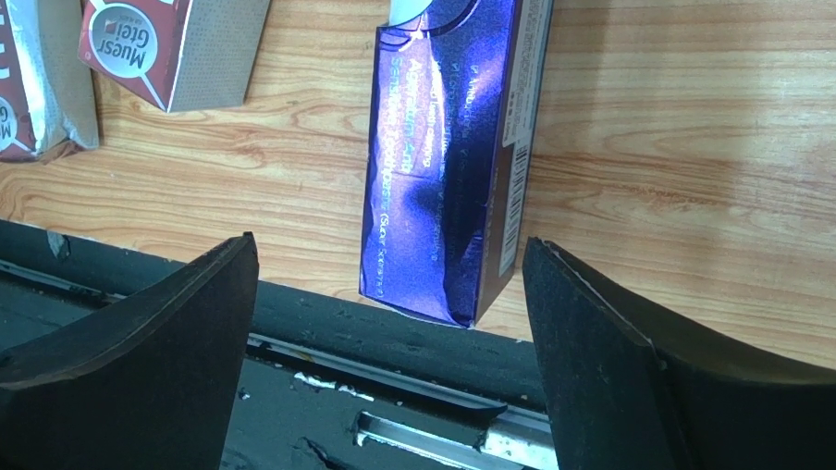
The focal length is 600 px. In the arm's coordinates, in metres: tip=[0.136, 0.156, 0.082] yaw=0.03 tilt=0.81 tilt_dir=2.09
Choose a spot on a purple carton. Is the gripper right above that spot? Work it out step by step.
Purple carton: pixel (459, 131)
Going straight down, the gripper lands at: (426, 231)
Error right in the image ≈ 0.010 m
Error up in the image ≈ 0.029 m
Image right, in the arm's axes = (cos(yaw), sin(yaw)) = (cos(0.03), sin(0.03)) = (1.000, 0.030)
Image up, in the arm's axes = (-sin(yaw), cos(yaw)) = (-0.030, 1.000)
Move = error right * image right + error up * image up = 0.010 * (1.000, 0.030) + 0.029 * (-0.030, 1.000) = (0.009, 0.029) m
Target = tip + move = (0.136, 0.156) + (0.009, 0.029) = (0.145, 0.185) m
Distance to move = sqrt(0.009^2 + 0.029^2) = 0.030 m
Lined up (within 0.02 m)? 0.030 >= 0.02, so no
